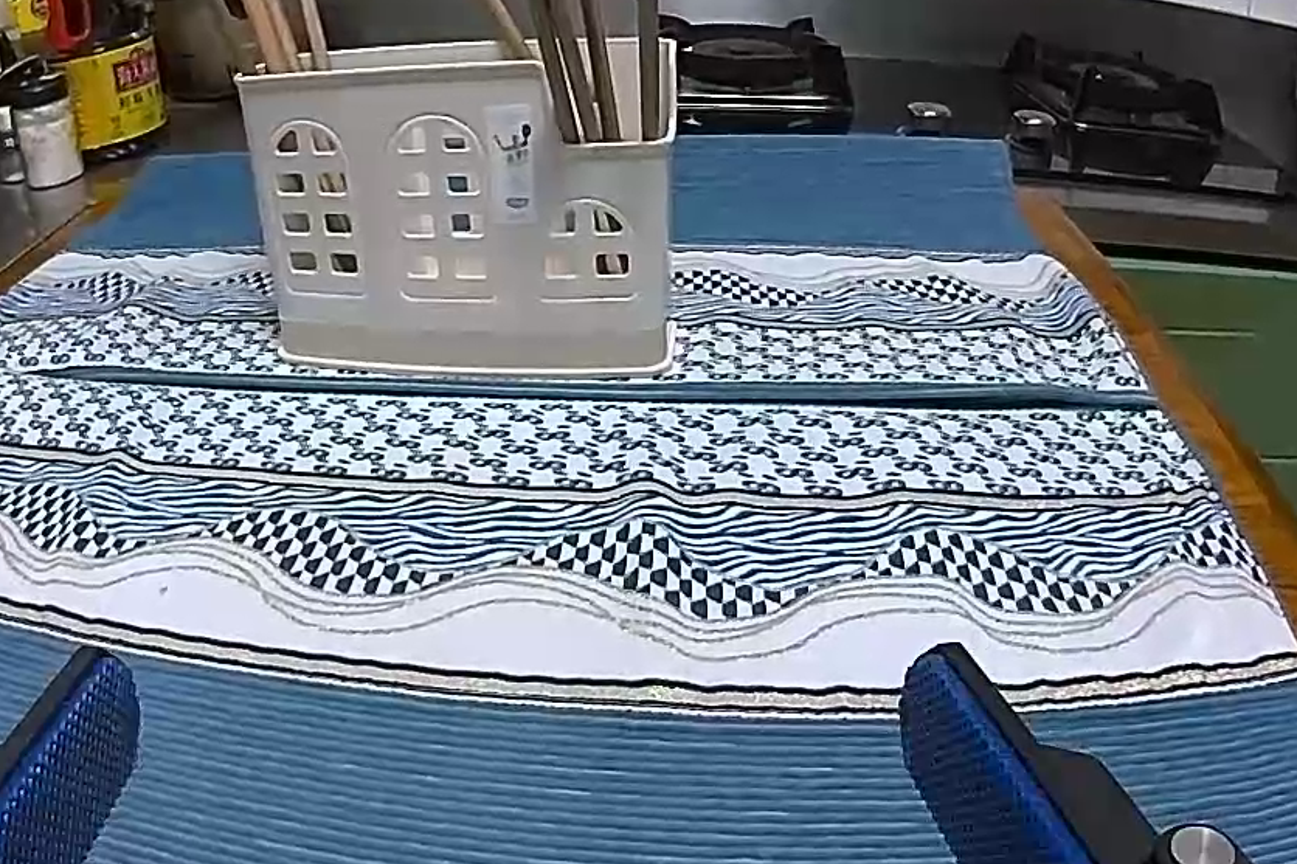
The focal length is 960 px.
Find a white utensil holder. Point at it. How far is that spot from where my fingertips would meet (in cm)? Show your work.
Where the fingertips would meet: pixel (519, 652), depth ≈ 12.9 cm
White utensil holder: pixel (433, 219), depth ≈ 41.0 cm
Ahead = object depth − fingertip depth = 41.0 − 12.9 = 28.1 cm
Right of the fingertips ≈ -3.5 cm
Down from the fingertips ≈ -11.0 cm
Distance = √(ahead² + right² + down²) = √(28.1² + (-3.5)² + (-11.0)²) = 30.4 cm
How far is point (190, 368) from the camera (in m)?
0.472
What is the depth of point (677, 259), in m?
0.548
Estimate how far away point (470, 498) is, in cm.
37.3
